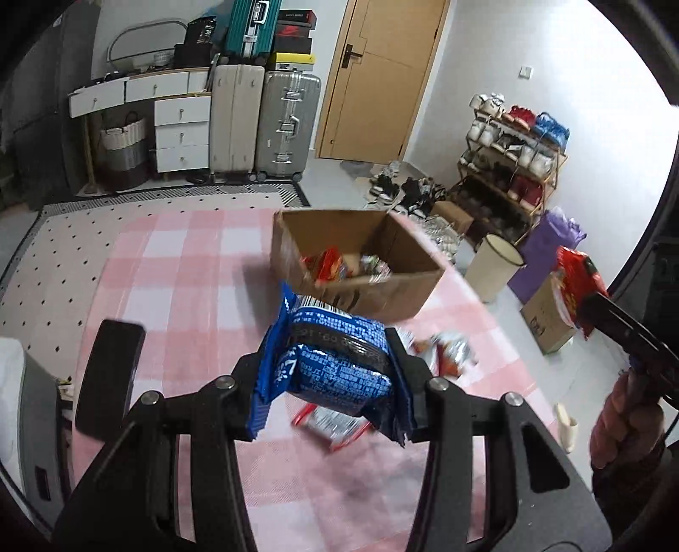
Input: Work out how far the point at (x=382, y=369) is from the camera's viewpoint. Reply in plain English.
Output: From the viewpoint of this photo, the point at (x=382, y=369) is 0.09m away.
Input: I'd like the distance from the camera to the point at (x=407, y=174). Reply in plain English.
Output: The z-distance from the camera to the point at (x=407, y=174) is 2.24m.
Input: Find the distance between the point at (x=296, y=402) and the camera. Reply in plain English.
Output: From the lens, the point at (x=296, y=402) is about 0.27m away.
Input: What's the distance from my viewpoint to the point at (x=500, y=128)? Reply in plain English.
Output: The point at (x=500, y=128) has a depth from the camera of 1.25m.
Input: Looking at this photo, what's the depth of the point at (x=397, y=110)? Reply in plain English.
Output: The distance from the camera to the point at (x=397, y=110) comes out to 2.06m.
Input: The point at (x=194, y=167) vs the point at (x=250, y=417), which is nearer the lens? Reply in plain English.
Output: Weighing the point at (x=194, y=167) against the point at (x=250, y=417) for camera distance, the nearer is the point at (x=250, y=417).
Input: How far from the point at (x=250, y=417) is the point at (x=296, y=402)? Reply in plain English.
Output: Measured point to point, the point at (x=296, y=402) and the point at (x=250, y=417) are 0.23m apart.
